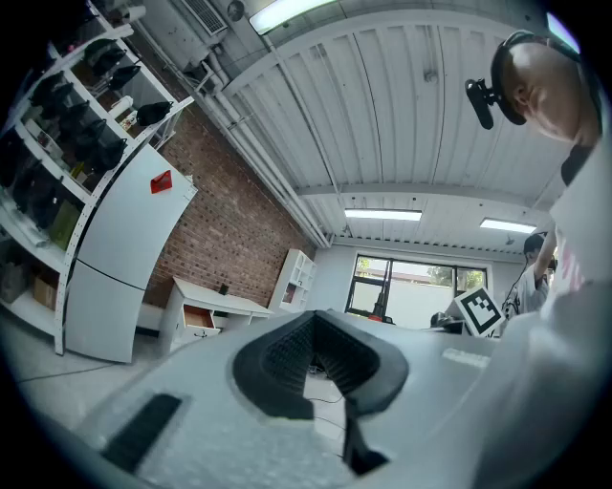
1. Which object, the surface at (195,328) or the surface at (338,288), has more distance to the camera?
surface at (338,288)
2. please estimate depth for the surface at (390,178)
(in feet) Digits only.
6.1
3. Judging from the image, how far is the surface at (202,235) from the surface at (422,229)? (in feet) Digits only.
12.5
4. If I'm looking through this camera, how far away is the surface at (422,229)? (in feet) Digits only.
8.5
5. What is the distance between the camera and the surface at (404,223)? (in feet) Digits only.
8.6
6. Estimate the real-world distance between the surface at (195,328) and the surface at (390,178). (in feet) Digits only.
9.2
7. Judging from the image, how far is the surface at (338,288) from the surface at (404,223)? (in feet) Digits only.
6.9
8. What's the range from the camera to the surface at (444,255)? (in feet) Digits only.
8.9
